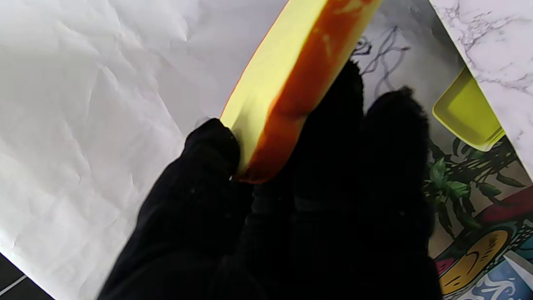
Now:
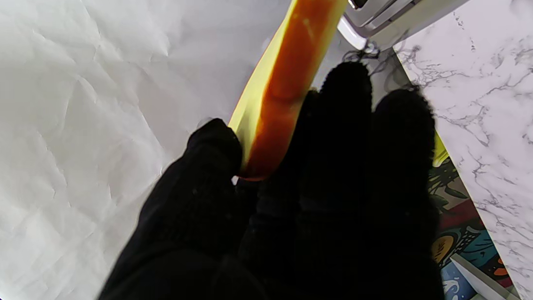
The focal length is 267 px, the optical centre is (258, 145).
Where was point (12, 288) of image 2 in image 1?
[44, 271]
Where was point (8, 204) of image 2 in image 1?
[37, 190]
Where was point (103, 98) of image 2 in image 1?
[124, 85]
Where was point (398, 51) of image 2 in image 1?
[436, 5]
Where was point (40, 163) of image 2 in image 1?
[66, 150]
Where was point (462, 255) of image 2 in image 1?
[518, 253]
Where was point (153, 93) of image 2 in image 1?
[172, 79]
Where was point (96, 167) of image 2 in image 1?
[119, 154]
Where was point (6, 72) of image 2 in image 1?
[34, 63]
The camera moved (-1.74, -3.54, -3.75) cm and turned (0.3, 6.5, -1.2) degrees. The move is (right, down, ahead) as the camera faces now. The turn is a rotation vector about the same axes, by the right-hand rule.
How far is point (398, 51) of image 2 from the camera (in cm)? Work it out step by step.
In image 1: (436, 5)
Lens distortion: small
With the camera's turn undone = (436, 5) rotated by (-0.3, -6.5, 1.2) degrees = (397, 19)
Parallax in y = 19 − 51 = -32 px
Pixels from centre = 19 − 145 = -126 px
Depth = (focal length × move down − pixels from centre × move ahead) / parallax = (267 × (-3.54) − (-126) × (-3.75)) / (-32) = (-945.18 − 472.5) / (-32) = -1417.68 / (-32) = 44.3 cm
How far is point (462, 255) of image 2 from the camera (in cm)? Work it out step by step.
In image 1: (518, 253)
Lens distortion: too large to triangulate
Estimated depth ≈ 91.5 cm
